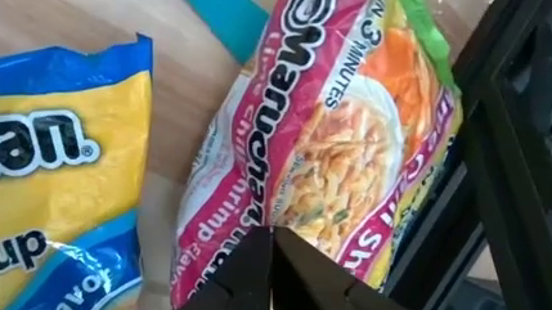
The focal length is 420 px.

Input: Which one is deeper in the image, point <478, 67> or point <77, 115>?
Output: Point <478, 67>
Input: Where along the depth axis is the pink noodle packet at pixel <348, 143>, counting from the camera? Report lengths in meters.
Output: 0.115 m
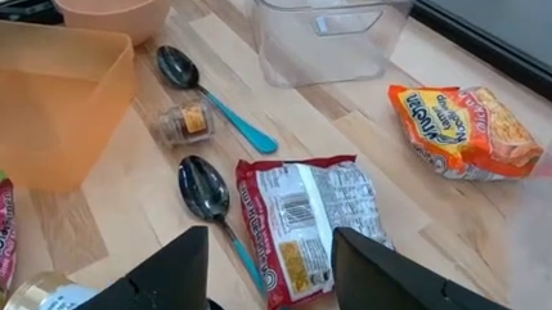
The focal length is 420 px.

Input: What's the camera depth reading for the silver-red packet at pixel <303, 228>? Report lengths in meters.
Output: 0.329 m
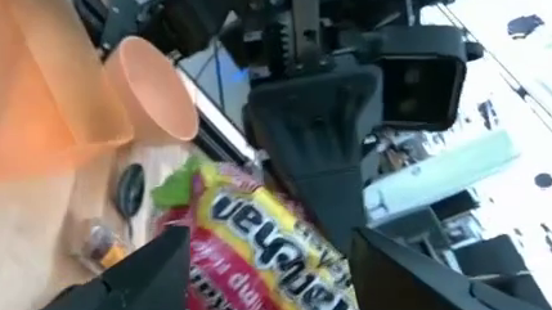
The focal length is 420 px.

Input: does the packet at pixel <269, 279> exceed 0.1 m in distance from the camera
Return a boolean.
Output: True
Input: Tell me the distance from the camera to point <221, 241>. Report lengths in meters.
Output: 0.139 m
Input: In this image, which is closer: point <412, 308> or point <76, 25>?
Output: Point <412, 308>
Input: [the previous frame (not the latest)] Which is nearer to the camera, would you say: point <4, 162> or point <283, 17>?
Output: Point <4, 162>
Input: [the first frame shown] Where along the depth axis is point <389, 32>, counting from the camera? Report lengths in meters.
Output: 0.114 m
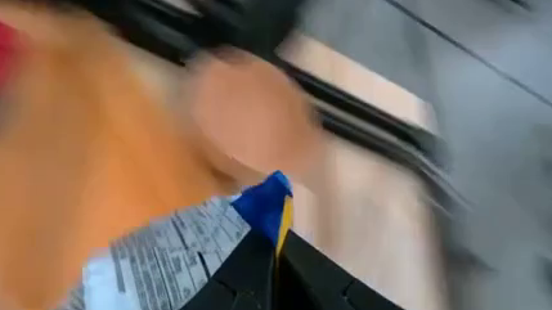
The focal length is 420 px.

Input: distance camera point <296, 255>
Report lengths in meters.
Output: 0.087 m
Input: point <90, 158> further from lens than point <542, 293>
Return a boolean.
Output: False
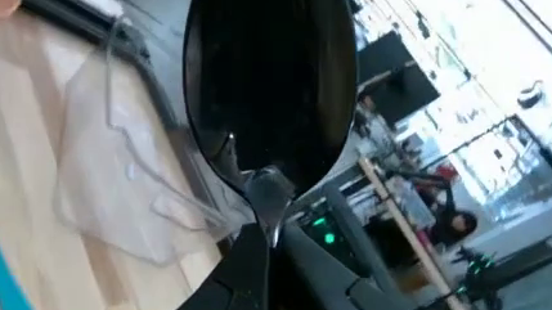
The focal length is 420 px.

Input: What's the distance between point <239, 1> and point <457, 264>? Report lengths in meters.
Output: 3.659 m
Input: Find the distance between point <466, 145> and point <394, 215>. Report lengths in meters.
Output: 1.142 m
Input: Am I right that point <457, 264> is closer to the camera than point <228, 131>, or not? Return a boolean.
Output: False
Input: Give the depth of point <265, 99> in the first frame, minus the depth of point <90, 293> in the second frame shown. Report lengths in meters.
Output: -0.168 m
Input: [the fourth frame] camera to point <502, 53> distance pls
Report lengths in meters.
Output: 3.964 m
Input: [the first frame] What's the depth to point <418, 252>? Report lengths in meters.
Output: 0.208 m
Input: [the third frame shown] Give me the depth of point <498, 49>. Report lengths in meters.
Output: 4.226 m
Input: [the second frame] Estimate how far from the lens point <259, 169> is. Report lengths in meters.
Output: 0.375 m
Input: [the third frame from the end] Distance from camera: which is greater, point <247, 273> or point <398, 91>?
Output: Point <398, 91>
